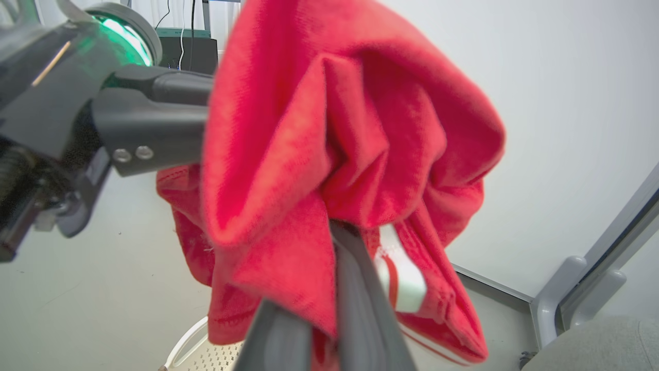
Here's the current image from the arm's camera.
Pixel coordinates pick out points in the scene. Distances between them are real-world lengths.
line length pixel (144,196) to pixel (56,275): 362 millimeters.
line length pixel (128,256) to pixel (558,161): 1075 millimeters.
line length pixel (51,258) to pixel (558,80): 1270 millimeters.
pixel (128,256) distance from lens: 687 millimeters.
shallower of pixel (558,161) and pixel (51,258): Pixel (558,161).
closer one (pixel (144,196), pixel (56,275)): Pixel (56,275).
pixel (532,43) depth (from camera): 448 millimeters.
